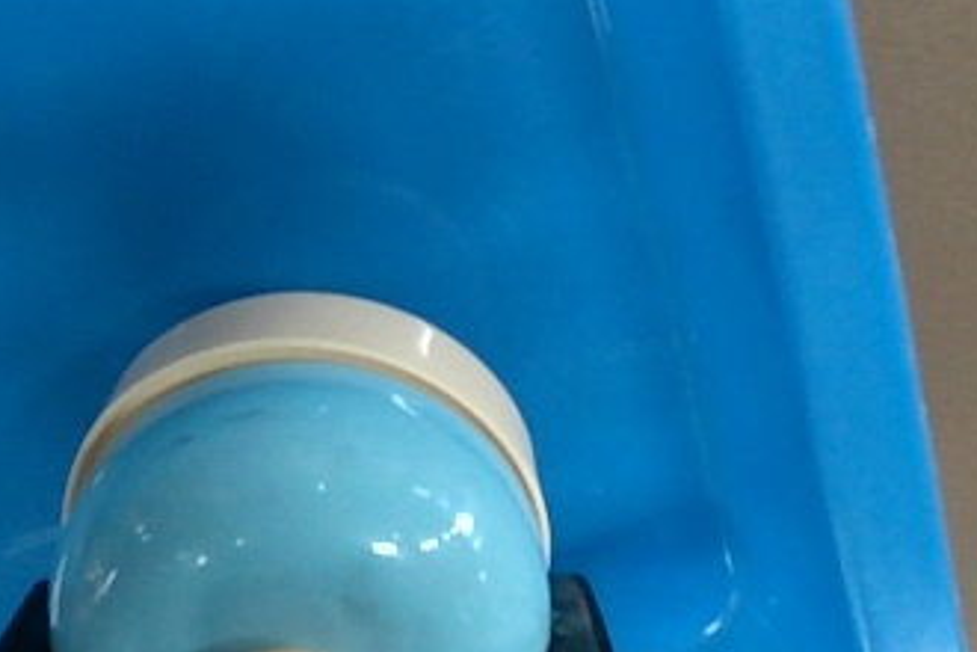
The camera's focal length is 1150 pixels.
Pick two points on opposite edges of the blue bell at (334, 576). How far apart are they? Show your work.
Physical size: about 5.4 cm
Endpoints: (54, 576), (549, 576)
Size in pixels = 549 - 54 = 495 px
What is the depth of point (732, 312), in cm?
15.9
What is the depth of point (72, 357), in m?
0.173
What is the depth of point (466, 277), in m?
0.169
